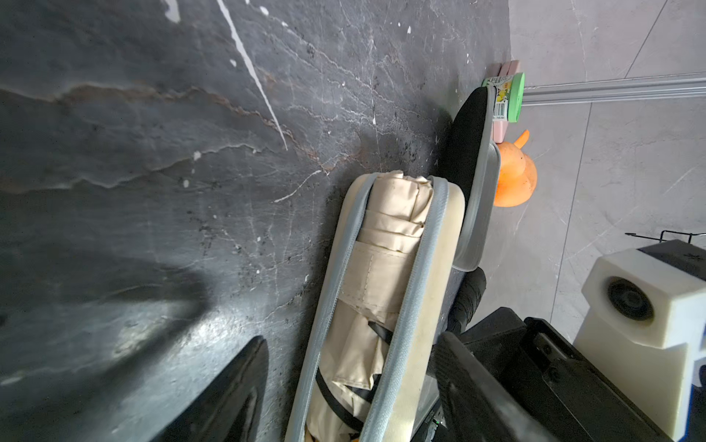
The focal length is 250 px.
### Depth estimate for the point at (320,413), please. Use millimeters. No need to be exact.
around 128 mm

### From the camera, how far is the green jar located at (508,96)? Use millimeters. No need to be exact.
around 371 mm

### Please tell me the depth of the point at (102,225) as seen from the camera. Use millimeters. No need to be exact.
around 70 mm

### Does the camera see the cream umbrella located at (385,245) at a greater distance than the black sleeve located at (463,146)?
no

